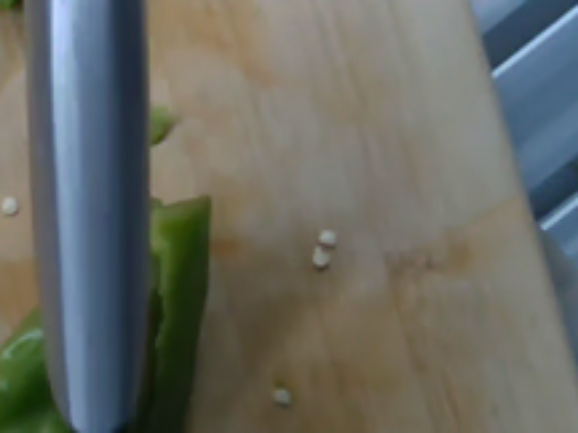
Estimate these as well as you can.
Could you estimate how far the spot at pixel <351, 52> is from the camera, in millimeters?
Looks like 304mm.

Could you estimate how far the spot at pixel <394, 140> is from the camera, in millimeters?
Looks like 306mm.

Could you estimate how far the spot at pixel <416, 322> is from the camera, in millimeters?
Looks like 308mm.

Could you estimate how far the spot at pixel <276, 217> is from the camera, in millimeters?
Looks like 303mm.

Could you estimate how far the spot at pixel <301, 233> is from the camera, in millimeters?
Looks like 303mm.

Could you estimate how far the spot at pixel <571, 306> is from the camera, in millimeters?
Looks like 332mm.

